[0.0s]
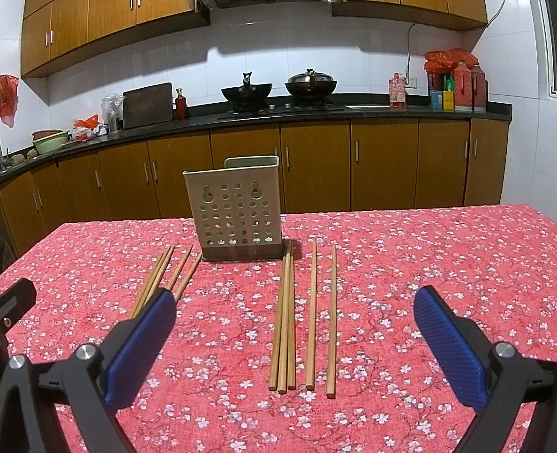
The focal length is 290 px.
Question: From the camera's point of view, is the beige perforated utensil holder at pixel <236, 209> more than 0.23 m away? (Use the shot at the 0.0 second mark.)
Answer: Yes

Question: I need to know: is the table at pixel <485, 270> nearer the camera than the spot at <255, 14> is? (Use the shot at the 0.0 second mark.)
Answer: Yes

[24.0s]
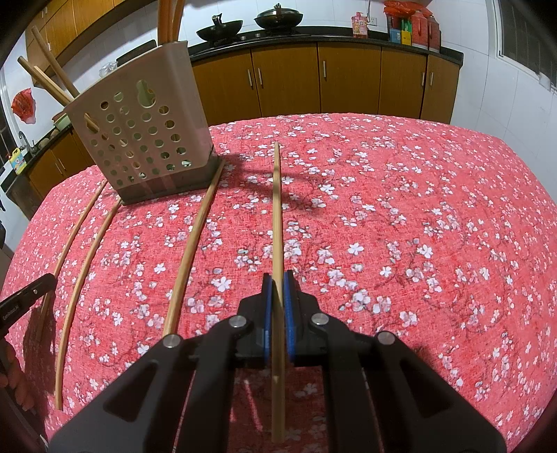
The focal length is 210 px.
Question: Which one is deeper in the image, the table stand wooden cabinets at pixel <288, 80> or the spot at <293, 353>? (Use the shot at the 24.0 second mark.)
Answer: The table stand wooden cabinets at pixel <288, 80>

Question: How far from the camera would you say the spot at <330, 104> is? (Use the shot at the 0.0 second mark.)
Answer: About 1.81 m

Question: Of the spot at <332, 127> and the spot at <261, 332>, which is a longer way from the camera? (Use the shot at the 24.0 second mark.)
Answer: The spot at <332, 127>

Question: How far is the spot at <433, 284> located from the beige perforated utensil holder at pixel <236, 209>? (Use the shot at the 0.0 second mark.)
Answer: About 0.29 m

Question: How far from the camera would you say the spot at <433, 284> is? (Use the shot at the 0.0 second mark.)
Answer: About 0.33 m

